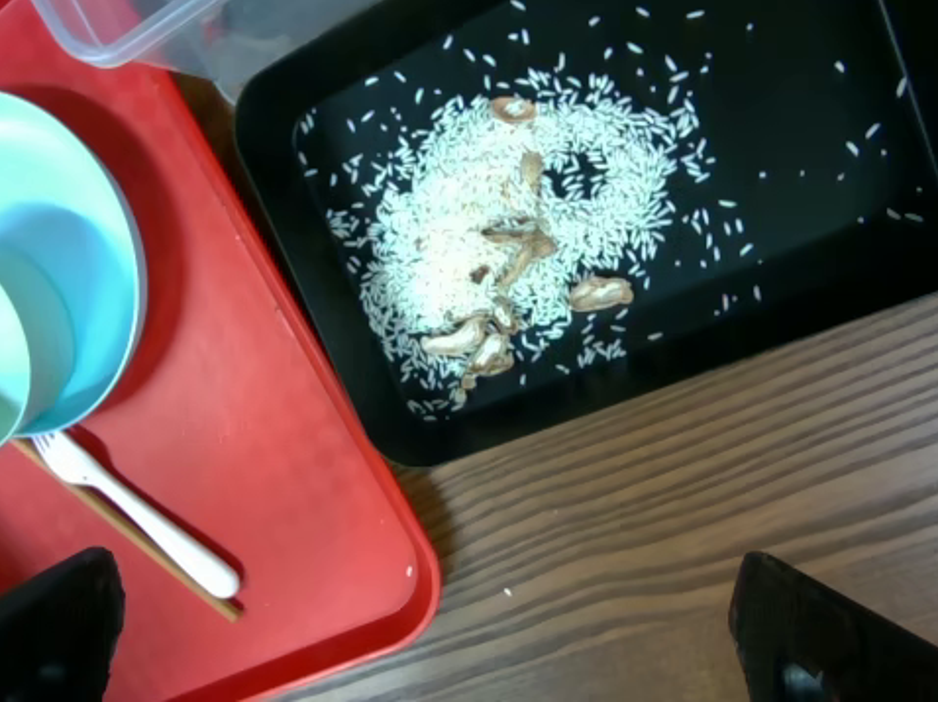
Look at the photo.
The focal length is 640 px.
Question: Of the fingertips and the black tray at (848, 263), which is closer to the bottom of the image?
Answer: the fingertips

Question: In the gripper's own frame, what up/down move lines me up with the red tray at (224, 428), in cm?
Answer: 11.4 down

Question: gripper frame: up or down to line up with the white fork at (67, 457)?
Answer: down

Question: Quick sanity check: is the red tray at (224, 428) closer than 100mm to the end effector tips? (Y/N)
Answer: N

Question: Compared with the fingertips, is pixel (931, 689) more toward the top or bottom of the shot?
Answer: bottom

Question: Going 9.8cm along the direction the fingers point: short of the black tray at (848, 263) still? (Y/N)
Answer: Y

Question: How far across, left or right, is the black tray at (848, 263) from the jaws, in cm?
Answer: 17.8 to the right

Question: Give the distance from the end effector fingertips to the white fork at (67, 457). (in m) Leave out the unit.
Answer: 0.342

